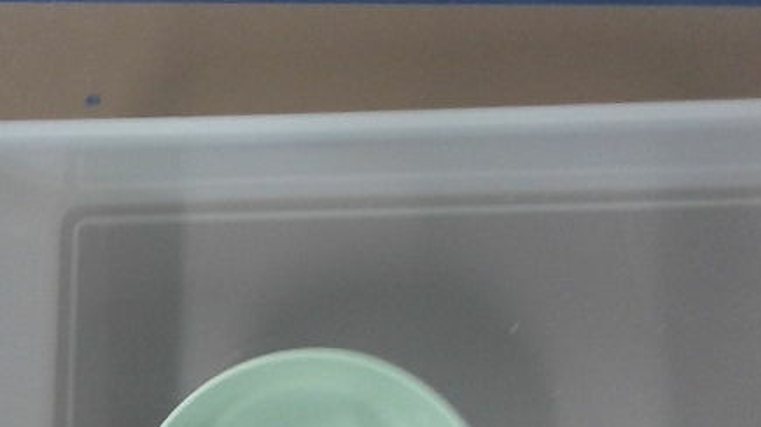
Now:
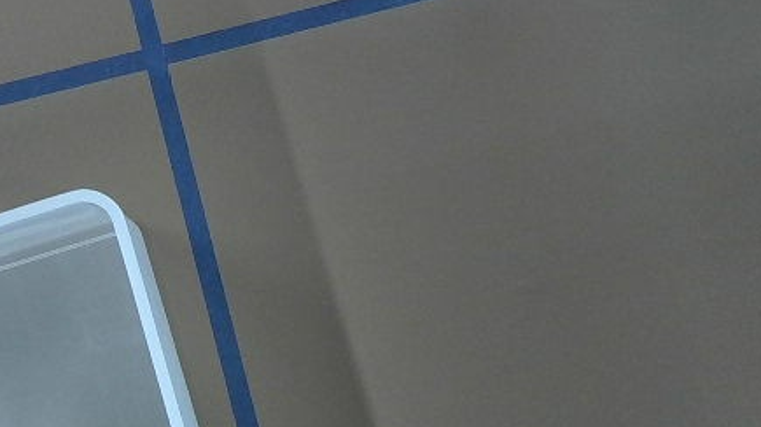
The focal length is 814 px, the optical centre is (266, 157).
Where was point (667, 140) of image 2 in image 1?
out of view
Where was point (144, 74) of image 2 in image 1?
out of view
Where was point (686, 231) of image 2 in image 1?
out of view
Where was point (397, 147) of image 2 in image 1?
out of view
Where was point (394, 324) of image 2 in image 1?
out of view
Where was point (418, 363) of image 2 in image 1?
out of view
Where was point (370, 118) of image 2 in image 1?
out of view
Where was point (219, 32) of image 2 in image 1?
out of view
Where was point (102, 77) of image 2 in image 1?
out of view
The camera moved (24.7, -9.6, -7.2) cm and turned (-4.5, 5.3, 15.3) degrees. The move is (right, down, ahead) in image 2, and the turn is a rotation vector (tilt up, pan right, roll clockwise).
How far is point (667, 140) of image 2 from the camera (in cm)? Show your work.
Match in image 1: out of view, so can't triangulate
Depth by eye: about 39.1 cm
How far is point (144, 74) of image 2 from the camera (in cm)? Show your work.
Match in image 1: out of view, so can't triangulate
Depth by eye: about 38.7 cm
